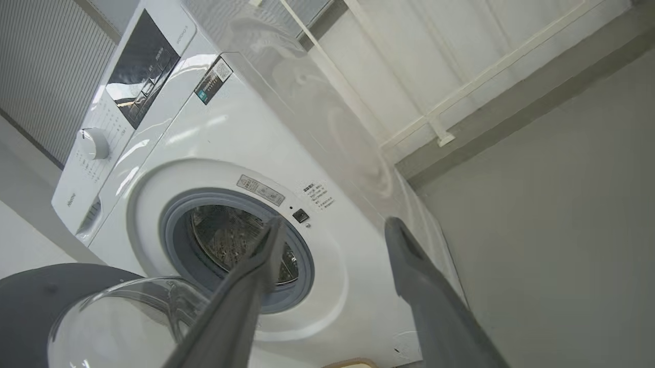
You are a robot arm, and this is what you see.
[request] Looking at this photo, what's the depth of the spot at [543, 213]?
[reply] 623 mm
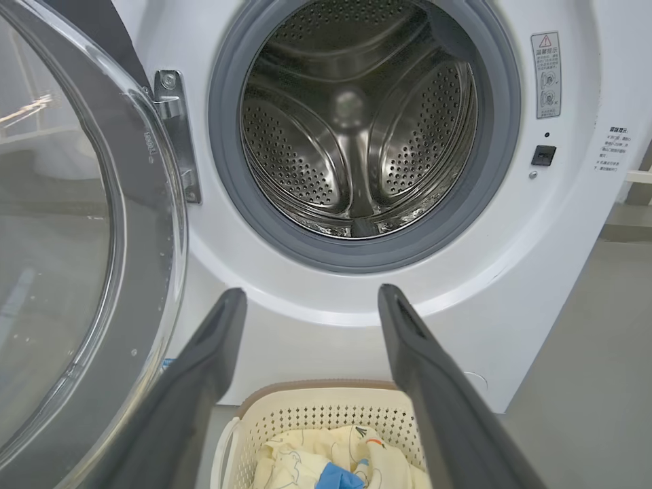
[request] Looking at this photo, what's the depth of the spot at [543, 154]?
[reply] 351 mm
